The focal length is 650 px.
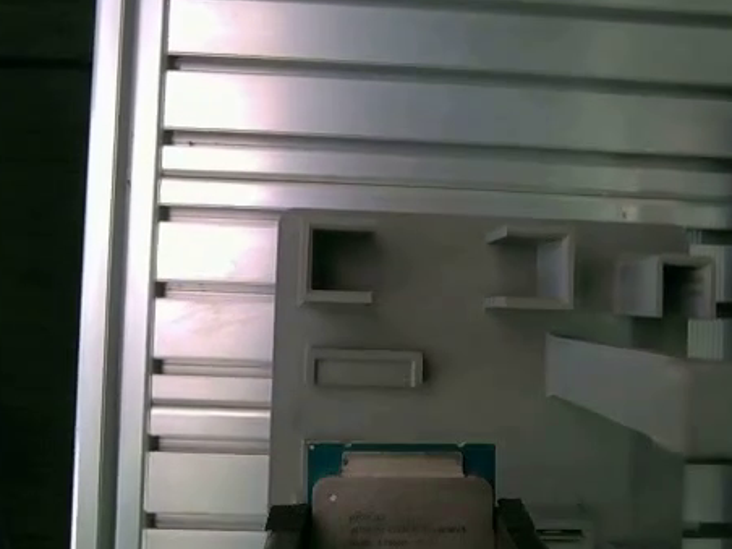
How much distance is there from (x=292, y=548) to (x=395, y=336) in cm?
20.7

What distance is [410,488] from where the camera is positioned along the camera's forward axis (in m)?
0.149

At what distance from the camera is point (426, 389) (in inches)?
13.07

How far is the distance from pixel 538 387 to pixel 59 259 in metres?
1.047

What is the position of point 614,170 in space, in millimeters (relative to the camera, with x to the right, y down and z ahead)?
(135, -56, 348)

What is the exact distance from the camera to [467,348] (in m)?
0.334

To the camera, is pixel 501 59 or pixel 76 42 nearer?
pixel 501 59

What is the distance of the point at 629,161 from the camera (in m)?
0.349

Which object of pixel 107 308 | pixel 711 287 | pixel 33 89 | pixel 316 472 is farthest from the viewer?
pixel 33 89

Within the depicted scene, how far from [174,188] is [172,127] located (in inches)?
1.28

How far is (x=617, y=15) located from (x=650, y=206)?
0.106m

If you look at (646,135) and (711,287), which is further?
(646,135)

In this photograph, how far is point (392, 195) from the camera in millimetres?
342

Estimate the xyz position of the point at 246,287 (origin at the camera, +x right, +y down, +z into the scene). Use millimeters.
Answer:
(-62, 7, 337)

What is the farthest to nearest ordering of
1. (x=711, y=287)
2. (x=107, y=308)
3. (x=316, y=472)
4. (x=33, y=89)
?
1. (x=33, y=89)
2. (x=107, y=308)
3. (x=711, y=287)
4. (x=316, y=472)

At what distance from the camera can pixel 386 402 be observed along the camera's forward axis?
0.330m

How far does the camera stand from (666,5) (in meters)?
0.352

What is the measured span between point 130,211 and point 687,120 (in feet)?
0.996

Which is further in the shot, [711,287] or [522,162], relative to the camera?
[522,162]

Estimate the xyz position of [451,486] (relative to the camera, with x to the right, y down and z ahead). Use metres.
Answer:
(0.020, 0.049, 0.149)

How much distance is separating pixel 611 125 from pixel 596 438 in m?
0.167

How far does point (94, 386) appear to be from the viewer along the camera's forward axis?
0.329 m

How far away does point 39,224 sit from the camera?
115.6 centimetres
